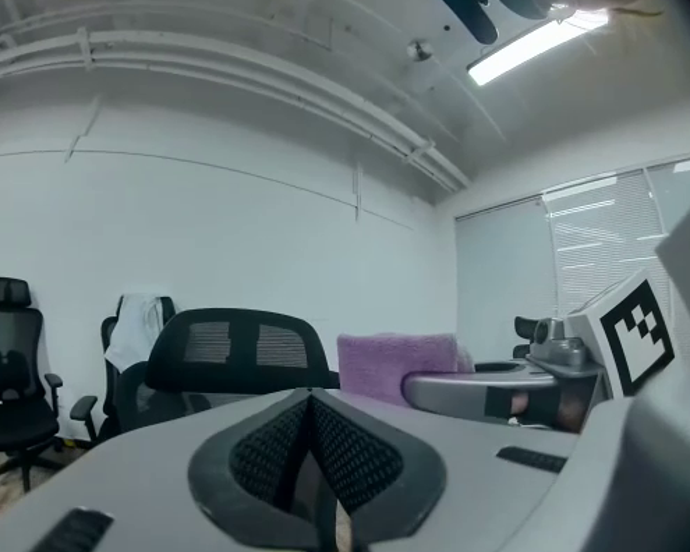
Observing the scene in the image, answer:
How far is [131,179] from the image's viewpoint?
0.893m

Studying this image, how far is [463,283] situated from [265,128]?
2.554m

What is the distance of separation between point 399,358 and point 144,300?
1.357 m

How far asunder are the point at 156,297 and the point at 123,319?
0.233 meters

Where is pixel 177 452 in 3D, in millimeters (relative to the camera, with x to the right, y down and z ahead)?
(-51, 57, 41)

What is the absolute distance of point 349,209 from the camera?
1893mm

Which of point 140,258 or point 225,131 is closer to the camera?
point 140,258

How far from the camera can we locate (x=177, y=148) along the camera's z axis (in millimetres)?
1091

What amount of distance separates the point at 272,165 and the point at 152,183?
89.8 cm

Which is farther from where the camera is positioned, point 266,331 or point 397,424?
point 266,331

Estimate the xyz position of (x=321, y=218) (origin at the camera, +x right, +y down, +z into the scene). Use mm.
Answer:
(-188, -480, 1710)

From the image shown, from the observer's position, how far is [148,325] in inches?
32.94

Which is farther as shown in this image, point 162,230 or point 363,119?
point 363,119

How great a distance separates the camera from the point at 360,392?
17.1cm

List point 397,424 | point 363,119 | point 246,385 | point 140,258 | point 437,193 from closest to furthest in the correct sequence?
point 397,424 → point 246,385 → point 140,258 → point 363,119 → point 437,193

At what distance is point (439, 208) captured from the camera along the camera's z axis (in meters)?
2.670

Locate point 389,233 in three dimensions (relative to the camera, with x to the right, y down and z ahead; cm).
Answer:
(45.8, -43.3, 215.6)

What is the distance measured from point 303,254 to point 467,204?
207.3 centimetres

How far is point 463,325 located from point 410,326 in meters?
0.652

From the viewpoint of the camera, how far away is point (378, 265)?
2003 millimetres

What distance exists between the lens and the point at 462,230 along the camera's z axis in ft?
7.934

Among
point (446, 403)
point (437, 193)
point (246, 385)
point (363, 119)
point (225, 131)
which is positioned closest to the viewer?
point (446, 403)

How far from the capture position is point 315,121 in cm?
184.1
